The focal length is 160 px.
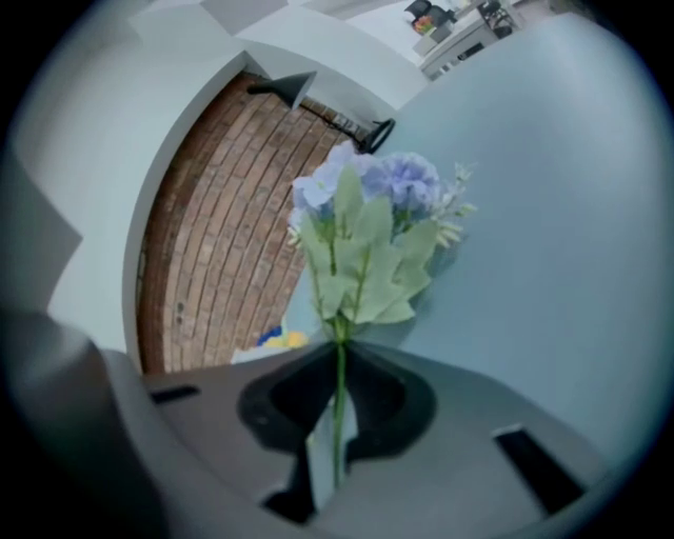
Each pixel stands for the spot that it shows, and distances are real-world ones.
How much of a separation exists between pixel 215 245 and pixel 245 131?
0.469 metres

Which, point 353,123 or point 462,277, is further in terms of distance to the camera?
point 353,123

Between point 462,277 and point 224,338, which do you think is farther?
point 224,338

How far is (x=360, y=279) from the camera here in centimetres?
10.1

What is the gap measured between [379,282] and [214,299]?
70.8cm

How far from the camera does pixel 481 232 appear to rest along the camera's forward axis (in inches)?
3.92

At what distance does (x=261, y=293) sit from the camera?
59.6 centimetres

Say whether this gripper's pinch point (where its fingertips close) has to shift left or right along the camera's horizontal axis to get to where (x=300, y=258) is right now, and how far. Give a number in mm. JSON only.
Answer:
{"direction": "left", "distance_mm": 156}

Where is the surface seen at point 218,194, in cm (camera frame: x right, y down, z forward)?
(-46.0, -26.0, 47.7)

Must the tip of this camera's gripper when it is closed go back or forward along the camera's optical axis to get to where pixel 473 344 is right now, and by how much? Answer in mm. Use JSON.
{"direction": "back", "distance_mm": 28}

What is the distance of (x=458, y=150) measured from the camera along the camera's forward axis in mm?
141

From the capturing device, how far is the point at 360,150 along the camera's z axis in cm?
50.4

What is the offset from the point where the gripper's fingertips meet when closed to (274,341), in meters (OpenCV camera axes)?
(-0.096, 0.068, 0.113)

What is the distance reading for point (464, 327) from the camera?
8.8 cm

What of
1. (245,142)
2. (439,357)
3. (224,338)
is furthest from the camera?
(224,338)

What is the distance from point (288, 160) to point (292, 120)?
189mm

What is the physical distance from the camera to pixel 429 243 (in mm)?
97

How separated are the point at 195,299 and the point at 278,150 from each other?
2.266 ft

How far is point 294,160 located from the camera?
54.4 cm

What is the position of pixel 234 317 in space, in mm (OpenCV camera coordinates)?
(-450, 227, 573)

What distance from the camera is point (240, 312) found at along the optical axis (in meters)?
0.580

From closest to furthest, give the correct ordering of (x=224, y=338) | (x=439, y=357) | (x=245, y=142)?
(x=439, y=357) < (x=245, y=142) < (x=224, y=338)

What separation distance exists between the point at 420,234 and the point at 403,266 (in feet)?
0.080

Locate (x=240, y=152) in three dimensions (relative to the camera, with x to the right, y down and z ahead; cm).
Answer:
(-38.5, -42.8, 47.1)

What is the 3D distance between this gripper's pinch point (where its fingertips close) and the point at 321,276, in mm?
45

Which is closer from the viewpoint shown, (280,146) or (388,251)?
(388,251)

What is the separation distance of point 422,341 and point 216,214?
0.699 meters
